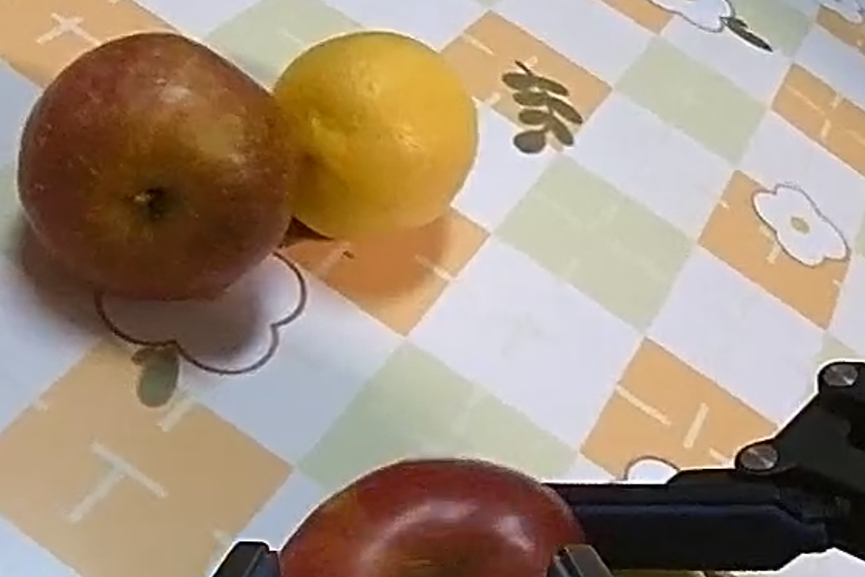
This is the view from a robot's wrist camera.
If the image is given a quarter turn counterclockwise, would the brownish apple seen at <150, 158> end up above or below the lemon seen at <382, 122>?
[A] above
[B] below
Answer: [B] below
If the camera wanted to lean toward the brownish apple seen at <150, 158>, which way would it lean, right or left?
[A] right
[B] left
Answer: [B] left
